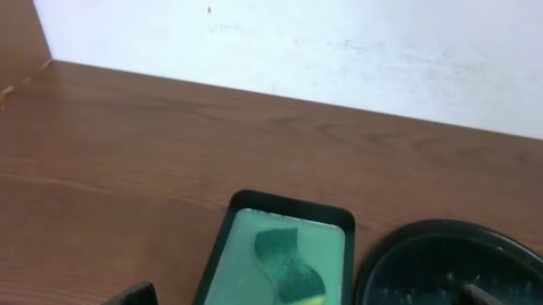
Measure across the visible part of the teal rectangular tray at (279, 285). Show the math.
Physical size ≈ 20.0 cm
Edges: (201, 282), (351, 289)
Apparent size = √((351 − 201)² + (289 − 282)²) = 150 px
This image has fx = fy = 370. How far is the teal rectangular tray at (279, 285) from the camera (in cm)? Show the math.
Depth = focal length × physical size / apparent size = 370 × 20.0 / 150 = 49.3 cm
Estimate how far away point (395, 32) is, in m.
0.73
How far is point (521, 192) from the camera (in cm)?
72.1
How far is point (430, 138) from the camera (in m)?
0.81
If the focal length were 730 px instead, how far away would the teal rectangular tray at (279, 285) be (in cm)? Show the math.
Depth = focal length × physical size / apparent size = 730 × 20.0 / 150 = 97.3 cm
